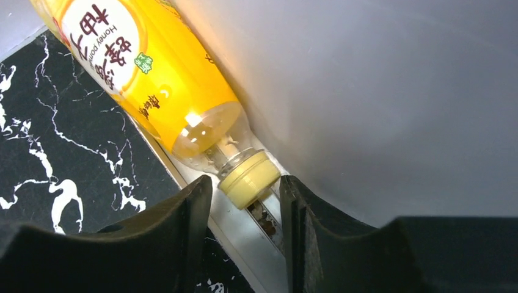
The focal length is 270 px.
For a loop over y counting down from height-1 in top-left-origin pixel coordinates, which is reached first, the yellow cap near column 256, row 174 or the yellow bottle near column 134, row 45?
The yellow cap
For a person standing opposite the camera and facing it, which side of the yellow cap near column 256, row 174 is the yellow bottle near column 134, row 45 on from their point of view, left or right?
Right
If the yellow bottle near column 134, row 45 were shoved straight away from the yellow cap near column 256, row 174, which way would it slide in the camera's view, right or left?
Left
